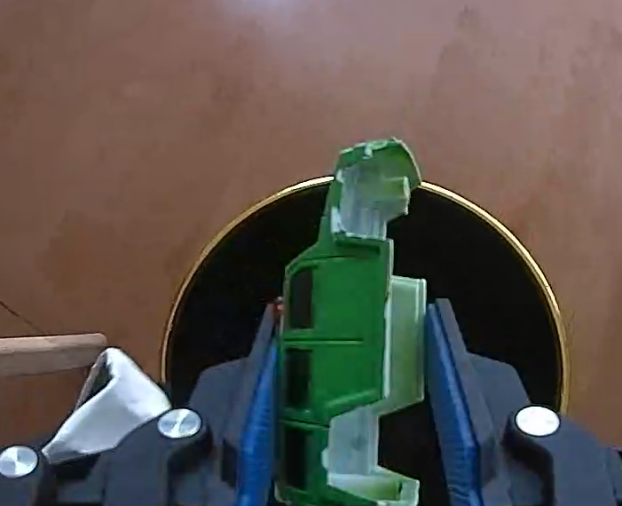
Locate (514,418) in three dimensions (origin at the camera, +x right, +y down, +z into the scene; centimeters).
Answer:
(3.1, 2.7, 7.8)

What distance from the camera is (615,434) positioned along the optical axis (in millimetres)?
464

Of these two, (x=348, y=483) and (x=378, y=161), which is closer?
(x=348, y=483)

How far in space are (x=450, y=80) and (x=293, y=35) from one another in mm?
224

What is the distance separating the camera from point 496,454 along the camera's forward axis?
2.98 inches

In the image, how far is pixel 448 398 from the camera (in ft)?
0.295

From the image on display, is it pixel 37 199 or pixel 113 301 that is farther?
pixel 37 199

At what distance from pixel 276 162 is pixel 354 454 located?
1.821 feet

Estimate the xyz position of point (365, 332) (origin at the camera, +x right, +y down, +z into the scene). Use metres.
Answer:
(0.011, 0.016, 0.108)

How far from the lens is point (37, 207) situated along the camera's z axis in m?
0.721

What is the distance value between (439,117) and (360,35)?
162 millimetres

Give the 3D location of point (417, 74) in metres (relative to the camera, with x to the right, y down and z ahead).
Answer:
(0.128, -0.216, 0.627)

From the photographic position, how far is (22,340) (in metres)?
0.517

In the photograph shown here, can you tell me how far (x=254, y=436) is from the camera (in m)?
0.086

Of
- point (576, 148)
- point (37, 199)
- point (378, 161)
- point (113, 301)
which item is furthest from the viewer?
point (37, 199)

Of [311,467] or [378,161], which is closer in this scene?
[311,467]

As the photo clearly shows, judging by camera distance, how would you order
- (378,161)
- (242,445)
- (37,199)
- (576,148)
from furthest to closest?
(37,199) → (576,148) → (378,161) → (242,445)

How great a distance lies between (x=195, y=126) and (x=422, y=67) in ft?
0.984

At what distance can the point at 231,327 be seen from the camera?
36.3cm

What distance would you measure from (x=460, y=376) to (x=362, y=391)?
21 millimetres

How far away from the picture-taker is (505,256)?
1.006 ft

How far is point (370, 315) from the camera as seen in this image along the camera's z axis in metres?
0.109

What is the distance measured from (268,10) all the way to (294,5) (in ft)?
0.124
